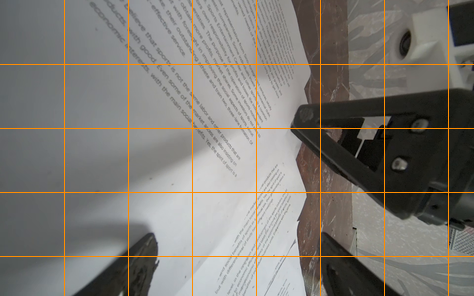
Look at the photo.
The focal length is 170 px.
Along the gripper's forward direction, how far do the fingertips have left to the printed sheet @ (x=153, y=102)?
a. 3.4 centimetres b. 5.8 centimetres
a. 3.4 centimetres
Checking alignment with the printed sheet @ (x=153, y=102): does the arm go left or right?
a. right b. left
b. left
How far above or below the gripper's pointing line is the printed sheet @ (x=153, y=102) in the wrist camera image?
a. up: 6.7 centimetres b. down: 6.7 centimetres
a. up: 6.7 centimetres
